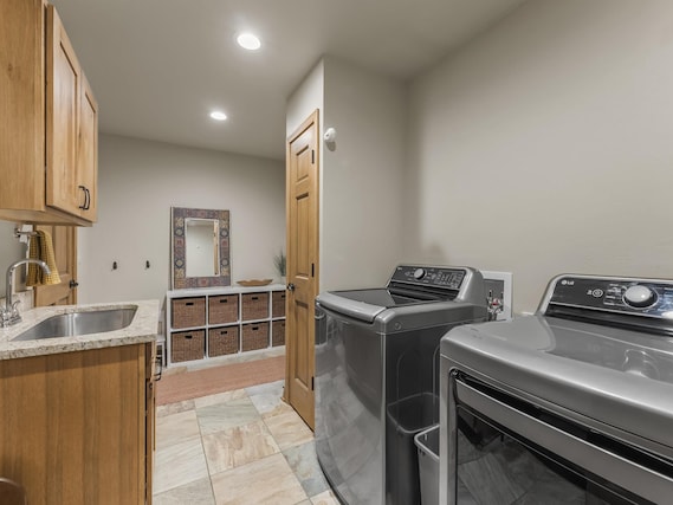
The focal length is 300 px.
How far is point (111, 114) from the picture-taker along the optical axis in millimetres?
2844

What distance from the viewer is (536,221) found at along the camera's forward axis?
1.46m

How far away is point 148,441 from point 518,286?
1822 mm

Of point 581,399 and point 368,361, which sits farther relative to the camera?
point 368,361

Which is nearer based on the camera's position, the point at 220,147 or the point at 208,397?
the point at 208,397

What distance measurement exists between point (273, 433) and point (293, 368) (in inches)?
18.0

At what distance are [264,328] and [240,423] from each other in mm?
1623

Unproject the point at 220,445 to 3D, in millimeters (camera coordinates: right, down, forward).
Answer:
(-728, 1213, 1914)

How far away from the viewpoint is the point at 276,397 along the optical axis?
2509 mm

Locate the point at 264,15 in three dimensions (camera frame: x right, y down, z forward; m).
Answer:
(-0.39, -1.27, 1.64)

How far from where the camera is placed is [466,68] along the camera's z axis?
1820 millimetres

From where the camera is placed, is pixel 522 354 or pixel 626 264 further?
pixel 626 264

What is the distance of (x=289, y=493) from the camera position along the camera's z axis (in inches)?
60.3

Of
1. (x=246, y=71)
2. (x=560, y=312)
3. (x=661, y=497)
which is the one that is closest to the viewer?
(x=661, y=497)

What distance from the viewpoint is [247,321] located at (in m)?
3.62

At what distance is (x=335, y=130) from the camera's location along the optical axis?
1955 millimetres

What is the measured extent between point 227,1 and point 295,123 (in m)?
0.92

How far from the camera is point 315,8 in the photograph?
5.21 ft

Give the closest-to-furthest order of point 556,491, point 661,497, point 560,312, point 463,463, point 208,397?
1. point 661,497
2. point 556,491
3. point 463,463
4. point 560,312
5. point 208,397

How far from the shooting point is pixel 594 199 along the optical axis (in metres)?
1.26

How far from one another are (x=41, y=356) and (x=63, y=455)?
359 millimetres

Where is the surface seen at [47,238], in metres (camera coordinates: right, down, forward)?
(-1.57, -0.08, 1.67)

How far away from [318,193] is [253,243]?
2330 mm
